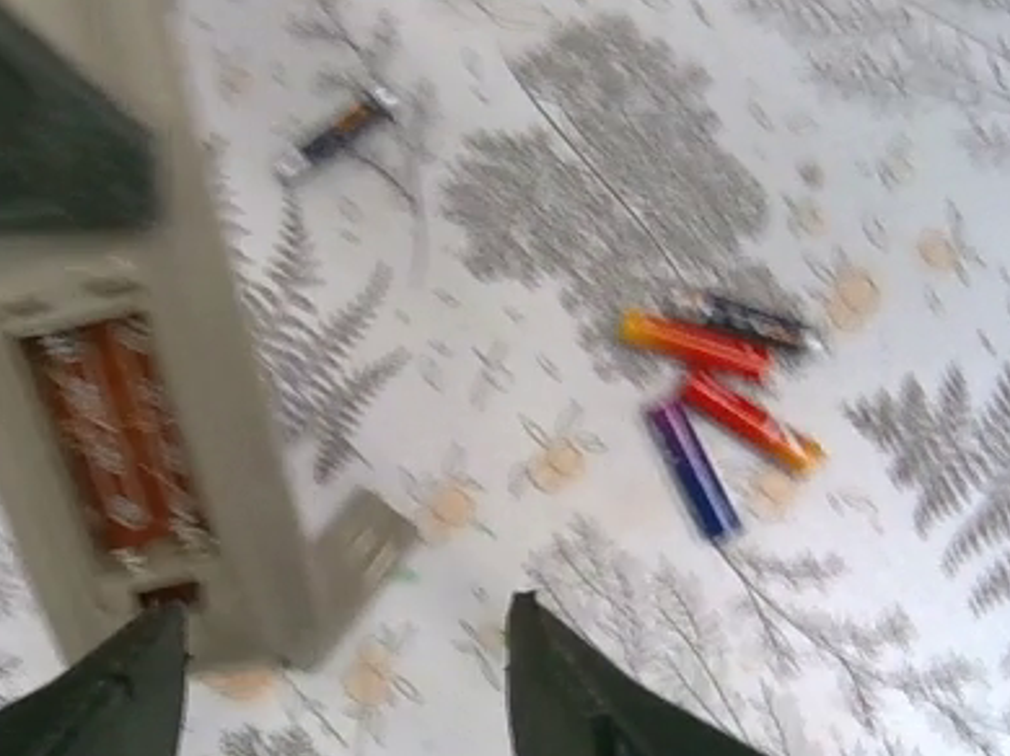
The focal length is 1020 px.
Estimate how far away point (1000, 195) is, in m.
0.285
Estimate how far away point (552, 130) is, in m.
0.311
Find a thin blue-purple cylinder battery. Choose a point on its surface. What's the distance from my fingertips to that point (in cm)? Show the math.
Where the fingertips would meet: pixel (346, 626), depth ≈ 14.9 cm
Thin blue-purple cylinder battery: pixel (674, 433), depth ≈ 29.0 cm
Ahead = object depth − fingertip depth = 29.0 − 14.9 = 14.1 cm
Right of the fingertips ≈ 9.2 cm
Down from the fingertips ≈ -3.7 cm
Straight-line distance = √(ahead² + right² + down²) = √(14.1² + 9.2² + (-3.7)²) = 17.2 cm
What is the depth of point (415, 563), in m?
0.311
